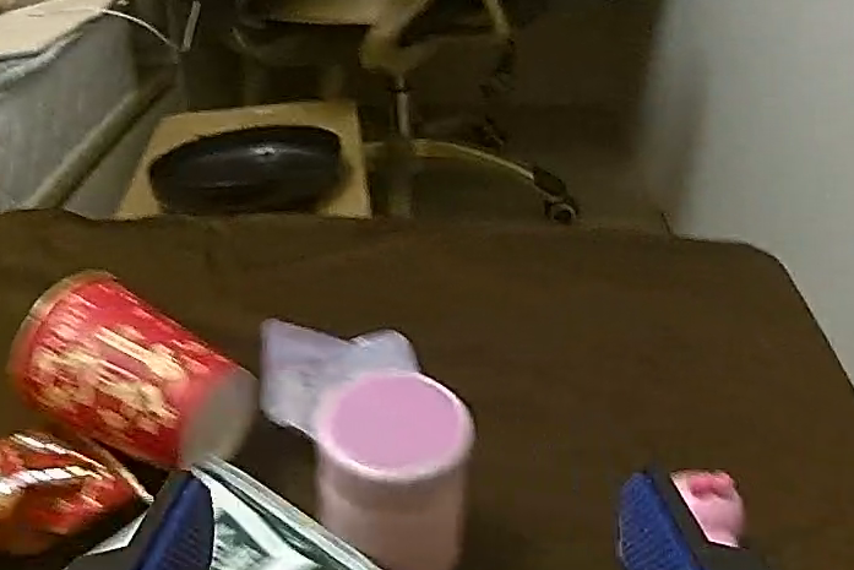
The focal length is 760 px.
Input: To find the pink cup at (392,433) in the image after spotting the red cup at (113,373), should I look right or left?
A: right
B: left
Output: A
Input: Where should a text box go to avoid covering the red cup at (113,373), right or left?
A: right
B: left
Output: A
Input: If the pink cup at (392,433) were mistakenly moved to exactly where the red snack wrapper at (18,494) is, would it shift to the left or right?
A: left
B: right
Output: A
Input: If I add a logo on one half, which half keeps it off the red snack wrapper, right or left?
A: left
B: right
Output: B
